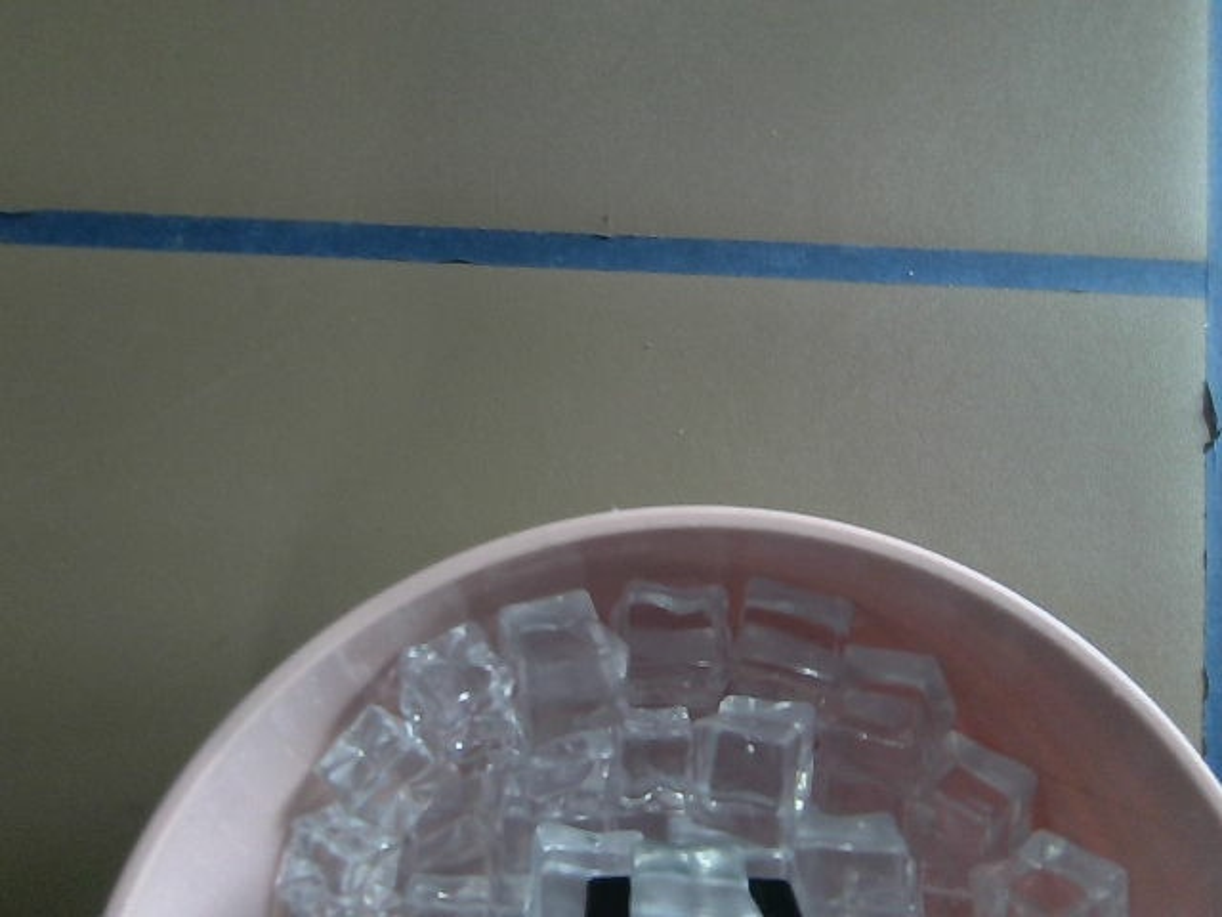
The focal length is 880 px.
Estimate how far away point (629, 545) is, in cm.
15.9
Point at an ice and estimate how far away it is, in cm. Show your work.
Pixel: (673, 629)
Edge pixels: (670, 587), (670, 705)
Apparent span = 705 − 587 = 118 px
Actual span ≈ 2.5 cm
Depth = focal length × actual span / apparent span = 880 × 2.5 / 118 = 18.6 cm
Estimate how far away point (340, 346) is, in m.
0.244
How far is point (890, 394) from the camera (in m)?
0.244
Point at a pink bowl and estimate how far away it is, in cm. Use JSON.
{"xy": [1131, 791], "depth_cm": 15.9}
